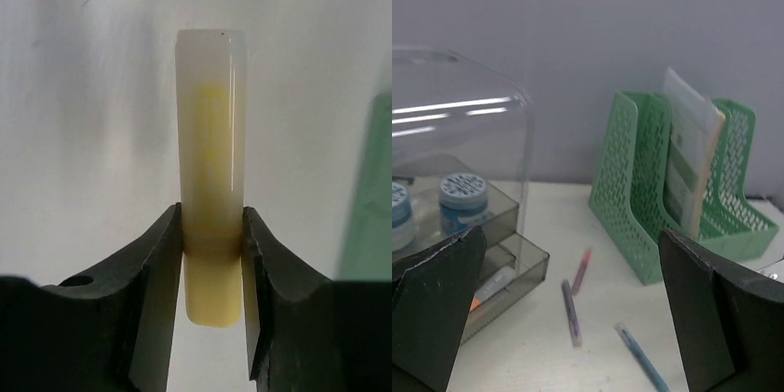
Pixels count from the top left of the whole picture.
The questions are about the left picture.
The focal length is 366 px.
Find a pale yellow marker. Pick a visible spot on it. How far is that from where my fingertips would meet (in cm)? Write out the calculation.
Where the fingertips would meet: at (212, 214), depth ≈ 14.9 cm
Pale yellow marker: at (209, 149), depth ≈ 12.2 cm
Ahead = object depth - fingertip depth = 12.2 - 14.9 = -2.7 cm
Right of the fingertips ≈ 0.0 cm
Down from the fingertips ≈ -2.5 cm
Total distance = √(ahead² + right² + down²) = √((-2.7)² + 0.0² + (-2.5)²) = 3.7 cm
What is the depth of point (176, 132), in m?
0.234
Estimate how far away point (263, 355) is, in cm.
6.1
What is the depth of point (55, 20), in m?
0.185
